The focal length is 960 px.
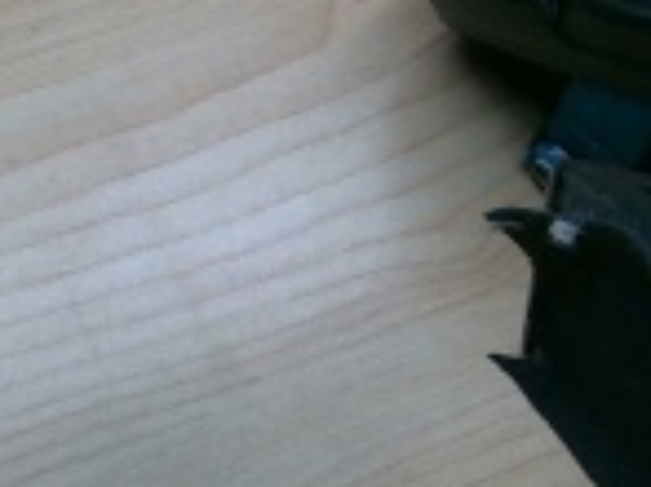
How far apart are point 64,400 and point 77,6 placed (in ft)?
0.333

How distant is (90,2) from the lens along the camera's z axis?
22.9 centimetres

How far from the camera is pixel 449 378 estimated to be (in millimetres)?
192

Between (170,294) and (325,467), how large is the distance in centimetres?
4.5

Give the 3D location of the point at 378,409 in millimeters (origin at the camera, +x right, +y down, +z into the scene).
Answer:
(9, 31, 186)

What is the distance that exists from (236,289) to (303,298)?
0.044ft

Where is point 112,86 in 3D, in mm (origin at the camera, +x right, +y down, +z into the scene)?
(-49, -36, 216)

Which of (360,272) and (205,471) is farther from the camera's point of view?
(360,272)

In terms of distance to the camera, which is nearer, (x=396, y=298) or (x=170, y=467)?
(x=170, y=467)

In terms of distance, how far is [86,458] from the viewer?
0.171 m

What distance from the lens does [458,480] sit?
7.16 inches

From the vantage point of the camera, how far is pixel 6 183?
0.199 metres

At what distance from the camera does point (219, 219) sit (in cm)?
20.2

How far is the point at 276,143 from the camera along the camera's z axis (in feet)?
0.705

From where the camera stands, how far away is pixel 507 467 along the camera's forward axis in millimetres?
185

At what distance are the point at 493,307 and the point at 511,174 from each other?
34 mm

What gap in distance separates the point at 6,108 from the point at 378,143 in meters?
0.084

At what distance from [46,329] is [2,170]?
40 millimetres

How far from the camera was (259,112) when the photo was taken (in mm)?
218

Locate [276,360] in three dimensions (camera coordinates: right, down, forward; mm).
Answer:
(-10, 23, 188)
